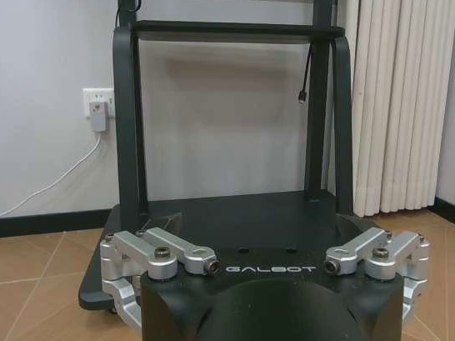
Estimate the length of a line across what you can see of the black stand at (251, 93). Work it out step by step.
Physical size ≈ 55.0 cm
Edges: (115, 93), (350, 93)
Size in the image = 350 − 115 = 235 px
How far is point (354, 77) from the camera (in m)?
0.960
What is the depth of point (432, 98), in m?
1.028
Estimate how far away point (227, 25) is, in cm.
68.3
